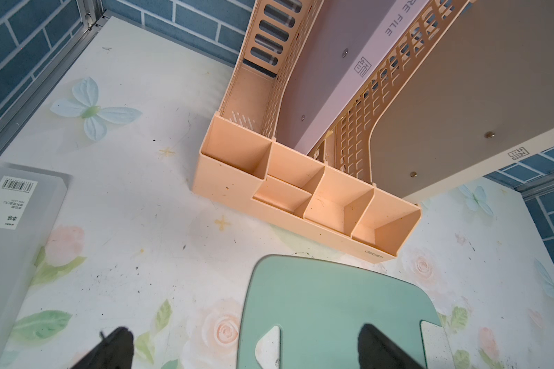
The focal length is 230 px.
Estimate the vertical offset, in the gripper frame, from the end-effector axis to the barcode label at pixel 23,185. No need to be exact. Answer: 0.02 m down.
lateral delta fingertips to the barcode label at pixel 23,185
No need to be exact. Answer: 0.25 m left.
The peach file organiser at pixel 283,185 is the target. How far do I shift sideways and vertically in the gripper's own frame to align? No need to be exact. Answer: 0.05 m right; 0.05 m down.
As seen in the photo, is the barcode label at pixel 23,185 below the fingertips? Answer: No.
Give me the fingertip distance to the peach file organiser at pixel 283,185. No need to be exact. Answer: 0.24 m.
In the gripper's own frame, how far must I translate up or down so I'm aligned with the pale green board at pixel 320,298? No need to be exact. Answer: 0.19 m down.
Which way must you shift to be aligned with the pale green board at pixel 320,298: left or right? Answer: Right.
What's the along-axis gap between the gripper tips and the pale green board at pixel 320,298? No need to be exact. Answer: 0.18 m.
